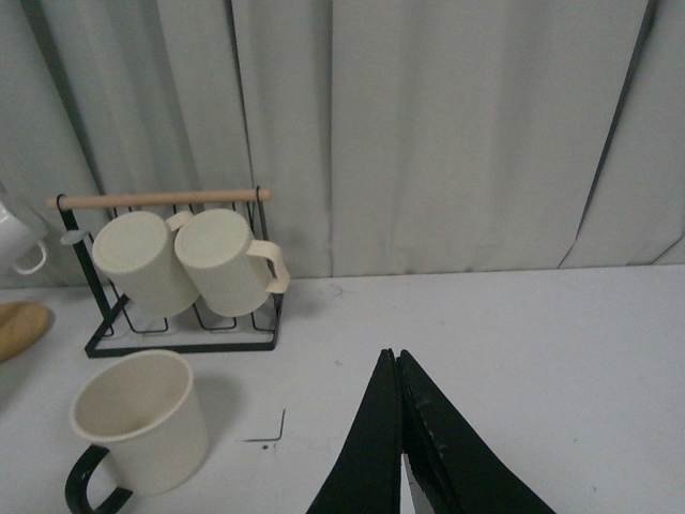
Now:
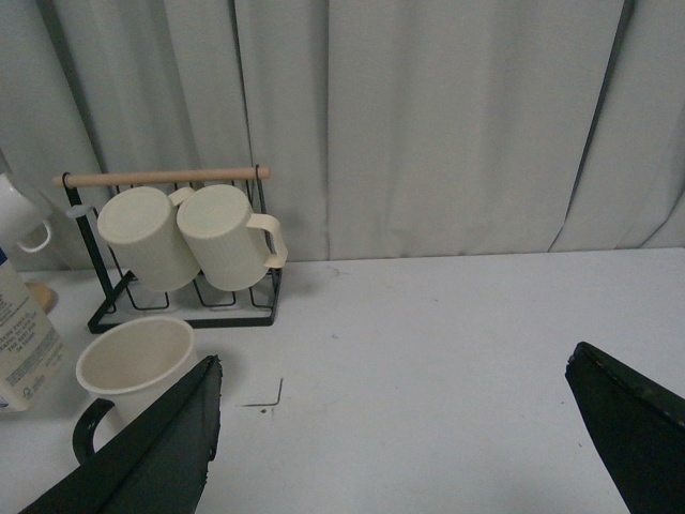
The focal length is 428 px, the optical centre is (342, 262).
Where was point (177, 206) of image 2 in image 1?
[175, 231]
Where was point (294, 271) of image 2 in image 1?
[297, 289]
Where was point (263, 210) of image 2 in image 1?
[264, 230]
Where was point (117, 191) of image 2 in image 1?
[114, 213]
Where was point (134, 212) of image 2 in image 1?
[130, 239]
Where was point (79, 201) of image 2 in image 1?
[75, 225]
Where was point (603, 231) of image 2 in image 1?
[615, 248]
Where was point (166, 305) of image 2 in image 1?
[165, 328]
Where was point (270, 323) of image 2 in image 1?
[272, 348]
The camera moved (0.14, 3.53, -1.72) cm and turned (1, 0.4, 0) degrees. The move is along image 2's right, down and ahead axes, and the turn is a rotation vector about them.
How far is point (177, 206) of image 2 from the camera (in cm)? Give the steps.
In image 1: (175, 231)
Lens distortion: small
With the camera's turn undone = (175, 231) rotated by (-1, -0.4, 0) degrees = (172, 238)
Shift in y = 238 − 206 = 32 px
Pixels from centre = 238 − 262 = -24 px
Depth = (focal length × move down − pixels from centre × move ahead) / shift = (428 × 3.53 − (-24) × (-1.72)) / 32 = (1510.84 − 41.28) / 32 = 1469.56 / 32 = 45.9 cm
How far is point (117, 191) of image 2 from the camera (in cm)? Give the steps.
In image 1: (114, 213)
Lens distortion: small
With the camera's turn undone = (114, 213) rotated by (-1, -0.4, 0) degrees = (111, 220)
Shift in y = 220 − 191 = 29 px
Pixels from centre = 220 − 262 = -42 px
Depth = (focal length × move down − pixels from centre × move ahead) / shift = (428 × 3.53 − (-42) × (-1.72)) / 29 = (1510.84 − 72.24) / 29 = 1438.6 / 29 = 49.6 cm
